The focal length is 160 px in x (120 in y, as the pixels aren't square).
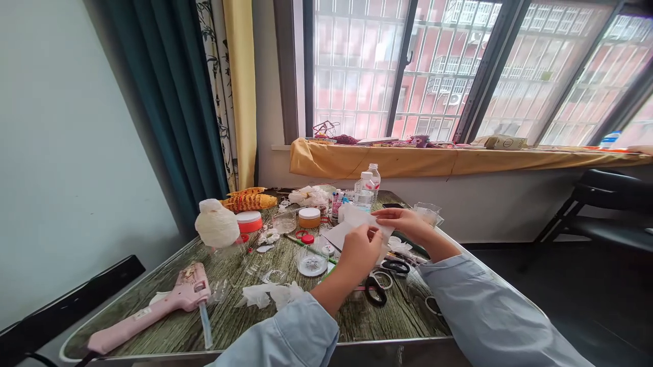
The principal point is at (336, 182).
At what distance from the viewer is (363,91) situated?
136.8 cm

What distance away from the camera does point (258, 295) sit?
0.255m

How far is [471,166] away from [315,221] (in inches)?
36.48

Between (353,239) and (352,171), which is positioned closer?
(353,239)

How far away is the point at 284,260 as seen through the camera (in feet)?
1.213

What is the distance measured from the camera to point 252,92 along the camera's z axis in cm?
58.7

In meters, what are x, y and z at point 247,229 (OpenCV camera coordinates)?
(-0.252, 0.176, 0.461)

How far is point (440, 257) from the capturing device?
0.285 meters

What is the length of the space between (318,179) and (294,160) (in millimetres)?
209

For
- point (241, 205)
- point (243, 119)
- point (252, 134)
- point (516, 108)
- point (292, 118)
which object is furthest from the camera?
point (516, 108)

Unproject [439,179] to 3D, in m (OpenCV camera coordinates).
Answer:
(0.601, -0.027, 0.948)

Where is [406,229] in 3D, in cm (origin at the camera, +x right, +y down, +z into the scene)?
(13.7, 12.2, 31.7)

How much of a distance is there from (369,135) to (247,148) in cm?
119.4

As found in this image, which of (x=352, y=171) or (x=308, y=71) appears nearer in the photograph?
(x=352, y=171)

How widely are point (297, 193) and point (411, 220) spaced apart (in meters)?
0.391

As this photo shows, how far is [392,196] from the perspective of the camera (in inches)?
32.44

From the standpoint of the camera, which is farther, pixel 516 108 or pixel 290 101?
pixel 516 108

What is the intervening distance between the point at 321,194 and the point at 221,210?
0.306 metres

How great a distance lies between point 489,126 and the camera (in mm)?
1779

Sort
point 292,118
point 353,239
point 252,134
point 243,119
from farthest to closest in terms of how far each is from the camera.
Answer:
point 292,118 → point 252,134 → point 243,119 → point 353,239

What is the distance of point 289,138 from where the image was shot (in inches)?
29.56

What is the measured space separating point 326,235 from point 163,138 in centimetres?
63.6

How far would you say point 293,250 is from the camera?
0.398 m
